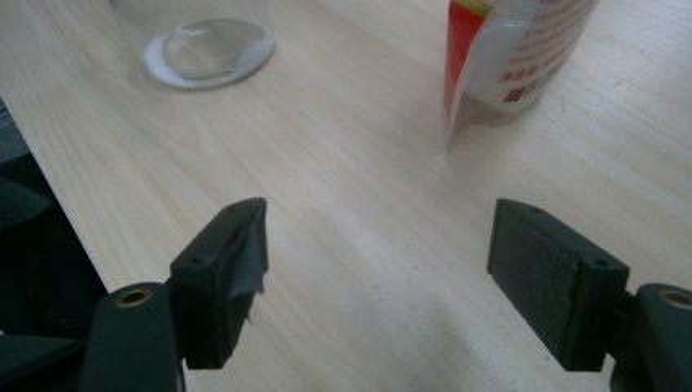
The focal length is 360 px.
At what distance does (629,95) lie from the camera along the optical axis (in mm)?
189

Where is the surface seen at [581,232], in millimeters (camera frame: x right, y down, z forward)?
(98, 15, 147)

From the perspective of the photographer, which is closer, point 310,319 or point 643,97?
point 310,319

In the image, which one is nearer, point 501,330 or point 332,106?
point 501,330

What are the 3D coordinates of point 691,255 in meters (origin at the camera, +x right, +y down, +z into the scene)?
(0.137, 0.024, 0.140)

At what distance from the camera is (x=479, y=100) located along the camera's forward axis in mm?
152

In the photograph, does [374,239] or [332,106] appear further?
[332,106]

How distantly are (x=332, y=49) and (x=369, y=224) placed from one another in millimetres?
122

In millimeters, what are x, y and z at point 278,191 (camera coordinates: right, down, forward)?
(-30, -2, 159)

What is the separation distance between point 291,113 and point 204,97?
0.167 feet

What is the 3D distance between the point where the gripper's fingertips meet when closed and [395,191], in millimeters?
49

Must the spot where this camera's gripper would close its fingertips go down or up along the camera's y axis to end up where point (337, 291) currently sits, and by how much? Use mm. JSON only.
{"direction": "down", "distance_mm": 29}

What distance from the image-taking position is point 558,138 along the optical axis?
0.567ft

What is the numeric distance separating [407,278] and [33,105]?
224 mm

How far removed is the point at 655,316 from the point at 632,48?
0.730 feet

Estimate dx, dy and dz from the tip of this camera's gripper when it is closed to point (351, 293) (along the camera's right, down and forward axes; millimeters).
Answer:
(-6, 30, 20)

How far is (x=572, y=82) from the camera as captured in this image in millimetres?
194

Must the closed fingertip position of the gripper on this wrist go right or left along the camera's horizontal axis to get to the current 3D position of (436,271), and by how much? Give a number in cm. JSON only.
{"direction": "right", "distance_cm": 2.6}

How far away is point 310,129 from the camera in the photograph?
0.589 ft

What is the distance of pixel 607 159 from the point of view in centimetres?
16.6

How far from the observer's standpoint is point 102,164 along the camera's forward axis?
0.564ft

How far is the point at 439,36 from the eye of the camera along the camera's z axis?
0.219 meters

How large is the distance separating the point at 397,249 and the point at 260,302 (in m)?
0.056

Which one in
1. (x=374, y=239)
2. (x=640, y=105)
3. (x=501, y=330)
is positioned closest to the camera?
(x=501, y=330)

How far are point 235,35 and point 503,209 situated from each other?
171mm

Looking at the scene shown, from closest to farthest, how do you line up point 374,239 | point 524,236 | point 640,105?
point 524,236
point 374,239
point 640,105

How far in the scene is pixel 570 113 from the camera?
18.2cm
